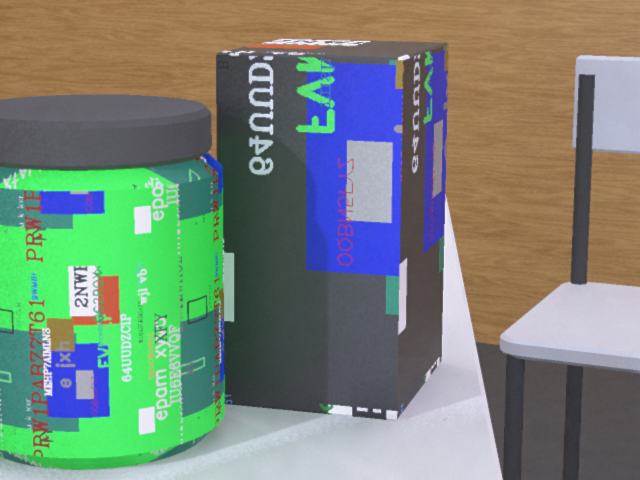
- Depth-wise, how much farther is the spot at [475, 232] than the spot at [143, 364]? Spell it out.
- Three thousand three hundred sixty millimetres
- distance camera the spot at [150, 82]
Spell it out.
- Four thousand one hundred seventeen millimetres
- Which one is farther, camera-wise: the spot at [266, 365] or the jar located at [109, 280]?
- The spot at [266, 365]
- The spot at [241, 254] and the spot at [44, 199]: which of them is farther from the lens?
- The spot at [241, 254]
- How far is the box located at [332, 222] from me, looking through this camera? Spell it out.
- Four hundred ninety-six millimetres
- depth from camera for the spot at [189, 254]
Spell it out.
- Four hundred fifty-four millimetres
